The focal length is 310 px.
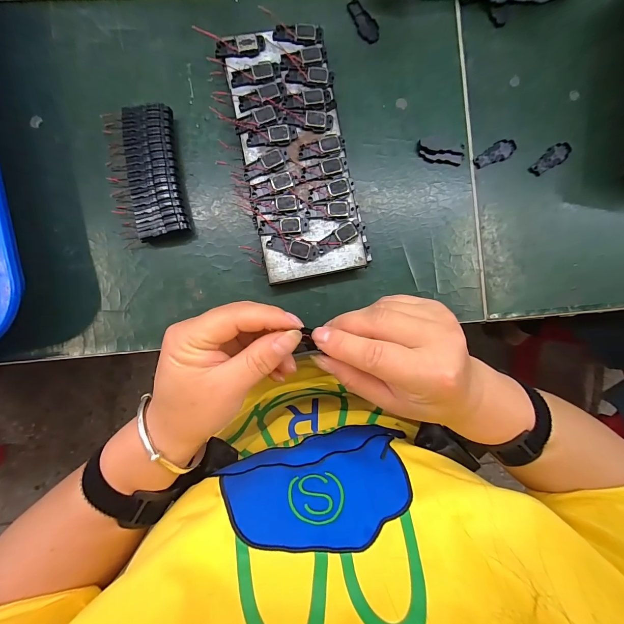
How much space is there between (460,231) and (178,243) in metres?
0.240

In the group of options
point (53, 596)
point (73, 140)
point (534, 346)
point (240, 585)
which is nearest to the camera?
point (240, 585)

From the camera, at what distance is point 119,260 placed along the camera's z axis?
9.85 inches

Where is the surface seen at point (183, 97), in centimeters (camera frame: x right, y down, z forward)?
(-10.7, -18.0, 26.0)

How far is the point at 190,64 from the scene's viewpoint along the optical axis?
26.1 centimetres

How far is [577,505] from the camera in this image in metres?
0.237

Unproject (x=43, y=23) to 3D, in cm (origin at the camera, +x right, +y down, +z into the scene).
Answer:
(-22.1, -23.8, 25.5)

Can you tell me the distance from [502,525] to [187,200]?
1.054 feet

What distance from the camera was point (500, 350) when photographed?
987 millimetres

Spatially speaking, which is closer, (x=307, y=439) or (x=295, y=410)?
(x=307, y=439)

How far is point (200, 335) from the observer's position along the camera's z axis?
0.180 meters

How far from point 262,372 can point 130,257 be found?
0.155m

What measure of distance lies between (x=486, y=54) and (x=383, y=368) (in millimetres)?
306

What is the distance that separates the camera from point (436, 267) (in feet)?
0.889

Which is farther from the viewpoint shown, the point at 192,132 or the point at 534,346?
the point at 534,346

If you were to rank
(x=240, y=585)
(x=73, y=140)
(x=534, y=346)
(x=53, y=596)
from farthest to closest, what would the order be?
(x=534, y=346) → (x=73, y=140) → (x=53, y=596) → (x=240, y=585)

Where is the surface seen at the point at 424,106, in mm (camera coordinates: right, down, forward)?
(99, -181, 273)

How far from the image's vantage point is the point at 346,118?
0.267 metres

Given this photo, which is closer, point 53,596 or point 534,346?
point 53,596

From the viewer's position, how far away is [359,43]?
0.882 ft

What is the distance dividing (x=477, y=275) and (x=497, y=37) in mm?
215

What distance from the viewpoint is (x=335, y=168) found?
246mm

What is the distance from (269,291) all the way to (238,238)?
51 millimetres
